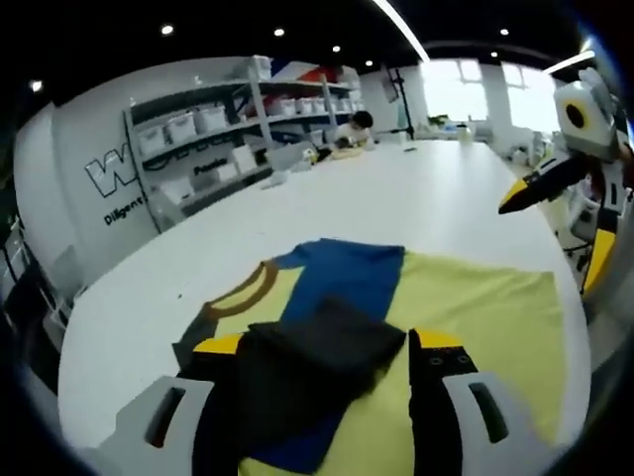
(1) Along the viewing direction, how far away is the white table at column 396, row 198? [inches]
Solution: 18.6 in
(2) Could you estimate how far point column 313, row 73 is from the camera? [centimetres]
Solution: 351.8 cm
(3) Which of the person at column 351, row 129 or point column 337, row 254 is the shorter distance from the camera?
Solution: point column 337, row 254
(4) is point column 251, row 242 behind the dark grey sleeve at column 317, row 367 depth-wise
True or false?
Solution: true
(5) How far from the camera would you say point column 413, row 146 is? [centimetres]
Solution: 124.6 cm
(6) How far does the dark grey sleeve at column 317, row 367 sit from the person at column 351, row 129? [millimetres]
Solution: 2415 mm
